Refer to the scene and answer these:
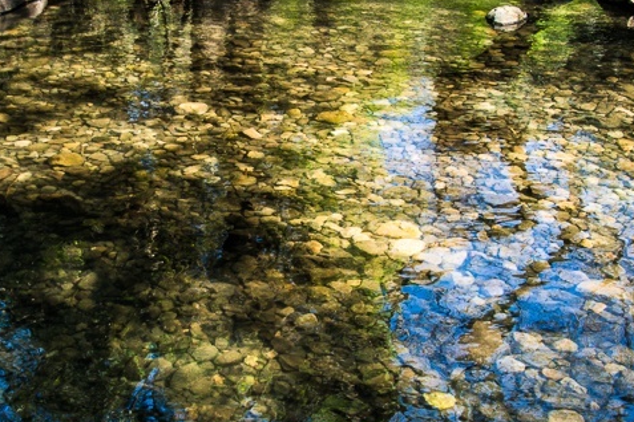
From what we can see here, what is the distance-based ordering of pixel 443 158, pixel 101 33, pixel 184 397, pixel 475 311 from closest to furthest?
pixel 184 397, pixel 475 311, pixel 443 158, pixel 101 33

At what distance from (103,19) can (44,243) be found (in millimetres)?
5162

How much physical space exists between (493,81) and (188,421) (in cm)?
488

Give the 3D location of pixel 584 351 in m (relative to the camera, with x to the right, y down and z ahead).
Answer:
(1.16, 0.61, 4.06)

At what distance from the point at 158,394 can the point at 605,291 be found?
2.24 meters

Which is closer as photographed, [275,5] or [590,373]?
[590,373]

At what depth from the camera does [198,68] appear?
7.84 m

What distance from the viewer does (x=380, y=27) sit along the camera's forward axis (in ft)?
29.9

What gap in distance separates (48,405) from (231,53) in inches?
205

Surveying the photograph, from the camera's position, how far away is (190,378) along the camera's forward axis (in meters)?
3.76

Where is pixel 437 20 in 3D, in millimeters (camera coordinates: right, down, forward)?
(1221, -1945, 9381)

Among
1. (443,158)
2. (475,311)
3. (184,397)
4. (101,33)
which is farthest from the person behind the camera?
(101,33)

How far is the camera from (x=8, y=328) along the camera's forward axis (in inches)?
160

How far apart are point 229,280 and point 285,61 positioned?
3.92m

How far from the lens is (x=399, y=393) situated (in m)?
3.75

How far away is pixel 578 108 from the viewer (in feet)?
22.9

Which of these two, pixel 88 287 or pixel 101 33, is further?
pixel 101 33

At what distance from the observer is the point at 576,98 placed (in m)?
7.20

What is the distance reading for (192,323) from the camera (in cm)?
414

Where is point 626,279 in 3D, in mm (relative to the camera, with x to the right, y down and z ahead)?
(1523, 340, 4613)

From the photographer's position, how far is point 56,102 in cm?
691

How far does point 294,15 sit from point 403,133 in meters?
3.65

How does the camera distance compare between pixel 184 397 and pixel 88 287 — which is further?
pixel 88 287
